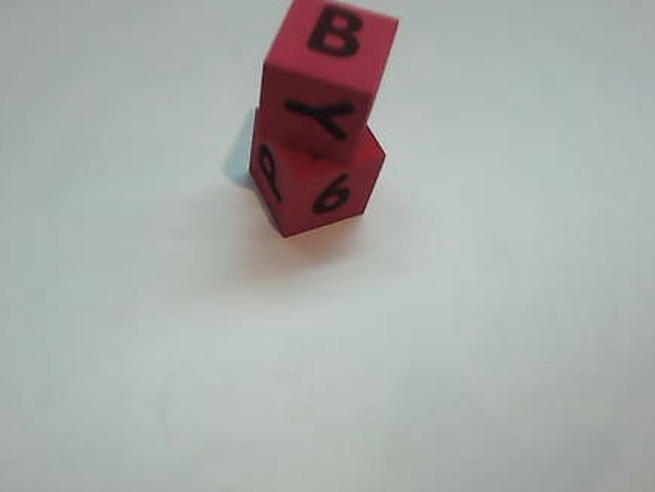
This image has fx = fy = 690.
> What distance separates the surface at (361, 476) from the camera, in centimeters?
30.7cm.
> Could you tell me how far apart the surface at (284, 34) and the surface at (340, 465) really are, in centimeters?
19.4cm.
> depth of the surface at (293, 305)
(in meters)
0.348m.
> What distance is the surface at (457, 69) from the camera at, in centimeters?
46.2cm.
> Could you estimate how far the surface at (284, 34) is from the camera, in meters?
0.308m.
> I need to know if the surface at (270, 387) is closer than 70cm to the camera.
Yes.
